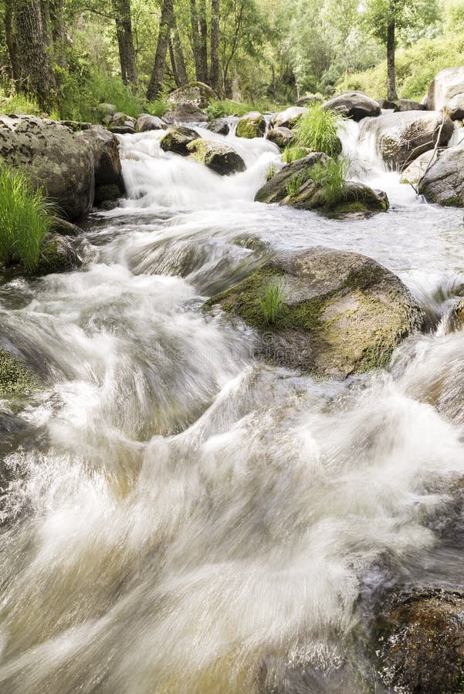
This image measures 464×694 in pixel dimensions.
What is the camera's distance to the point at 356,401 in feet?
8.97

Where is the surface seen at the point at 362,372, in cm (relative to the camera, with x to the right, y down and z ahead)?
(96, 18, 296)

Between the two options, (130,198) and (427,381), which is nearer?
(427,381)

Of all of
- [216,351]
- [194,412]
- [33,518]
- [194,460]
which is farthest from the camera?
[216,351]

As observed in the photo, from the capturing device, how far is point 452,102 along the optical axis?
12055mm

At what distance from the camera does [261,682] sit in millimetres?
1170

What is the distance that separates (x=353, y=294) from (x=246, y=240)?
2.33 meters

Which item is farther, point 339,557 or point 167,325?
point 167,325

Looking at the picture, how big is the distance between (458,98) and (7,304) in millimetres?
13979

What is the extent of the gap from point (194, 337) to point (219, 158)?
7496mm

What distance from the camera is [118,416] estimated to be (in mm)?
2631

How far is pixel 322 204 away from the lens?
7219 millimetres

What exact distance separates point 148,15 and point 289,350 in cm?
1887

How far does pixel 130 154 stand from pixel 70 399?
8.24 m

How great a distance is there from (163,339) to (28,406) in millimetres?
1322

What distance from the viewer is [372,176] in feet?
33.3

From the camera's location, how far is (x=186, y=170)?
9.23 m

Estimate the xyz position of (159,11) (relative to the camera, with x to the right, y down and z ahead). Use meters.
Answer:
(-3.44, -15.92, 19.16)

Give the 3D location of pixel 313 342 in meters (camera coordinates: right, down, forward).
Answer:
(0.65, -0.03, 3.22)

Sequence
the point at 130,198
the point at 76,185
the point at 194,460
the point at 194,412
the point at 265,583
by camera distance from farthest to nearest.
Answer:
the point at 130,198
the point at 76,185
the point at 194,412
the point at 194,460
the point at 265,583

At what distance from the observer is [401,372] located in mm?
2904

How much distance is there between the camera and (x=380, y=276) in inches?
138
